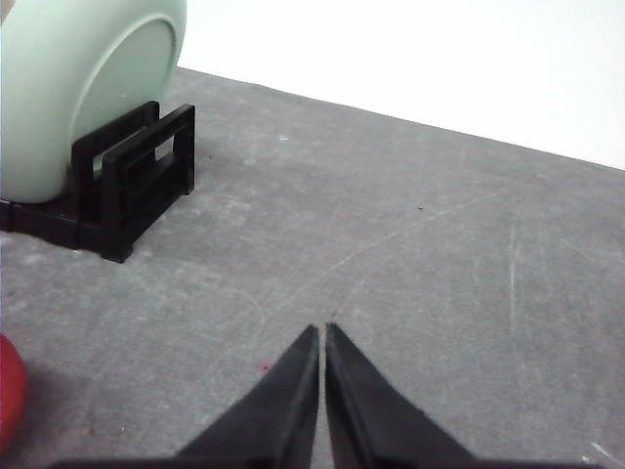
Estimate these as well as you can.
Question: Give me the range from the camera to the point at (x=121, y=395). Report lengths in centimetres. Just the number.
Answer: 22.6

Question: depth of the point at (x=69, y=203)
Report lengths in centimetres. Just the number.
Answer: 30.5

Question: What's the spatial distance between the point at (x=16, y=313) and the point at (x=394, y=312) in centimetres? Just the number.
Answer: 23.7

